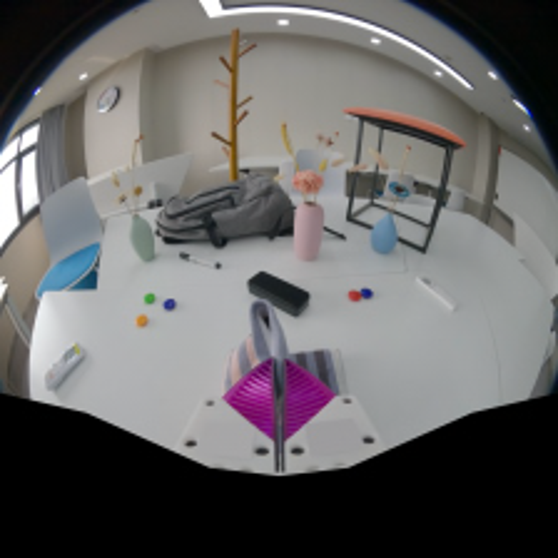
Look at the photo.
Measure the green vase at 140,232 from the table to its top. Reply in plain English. It's 0.135 metres tall.
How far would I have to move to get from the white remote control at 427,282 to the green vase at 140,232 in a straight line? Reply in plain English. Close to 0.809 metres.
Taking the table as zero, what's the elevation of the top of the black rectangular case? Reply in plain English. It reaches 0.034 metres.
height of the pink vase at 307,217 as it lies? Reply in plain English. Its top is 0.141 metres up.
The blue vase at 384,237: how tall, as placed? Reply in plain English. It's 0.108 metres tall.
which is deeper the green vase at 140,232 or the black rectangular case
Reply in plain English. Farther: the green vase
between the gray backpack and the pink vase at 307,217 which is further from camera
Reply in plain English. That's the gray backpack.
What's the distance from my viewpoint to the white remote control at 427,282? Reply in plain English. The white remote control at 427,282 sits about 0.499 metres away.
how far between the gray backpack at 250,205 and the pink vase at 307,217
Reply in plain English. Straight line: 0.197 metres.
